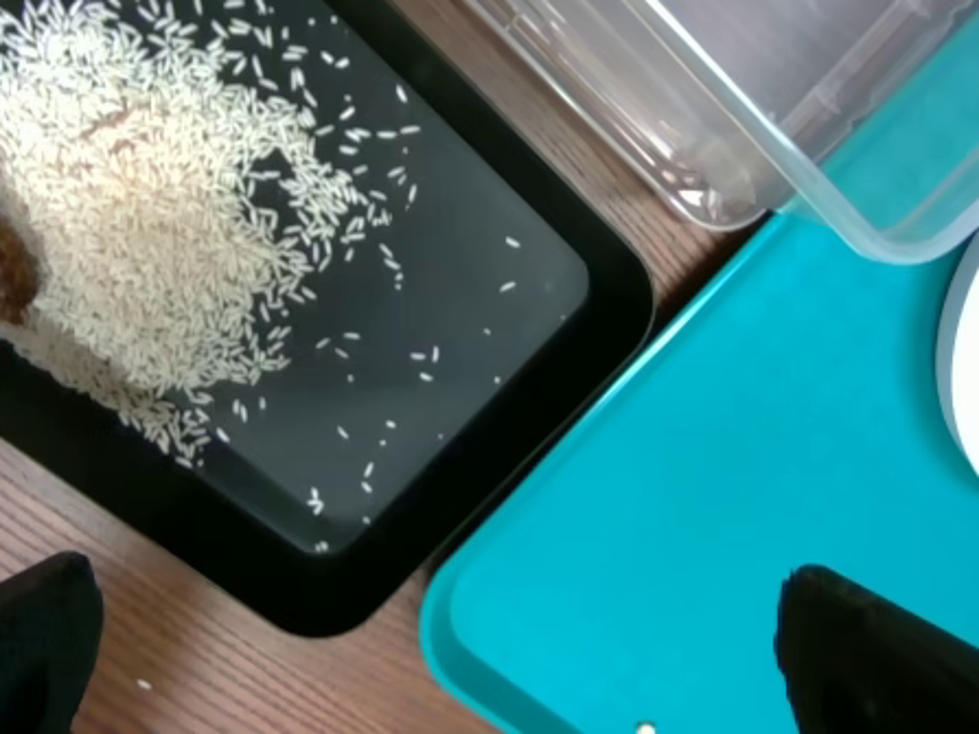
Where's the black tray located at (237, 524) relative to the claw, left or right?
left
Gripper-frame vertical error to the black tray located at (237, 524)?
down 12 centimeters
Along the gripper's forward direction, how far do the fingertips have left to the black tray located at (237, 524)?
16 centimeters
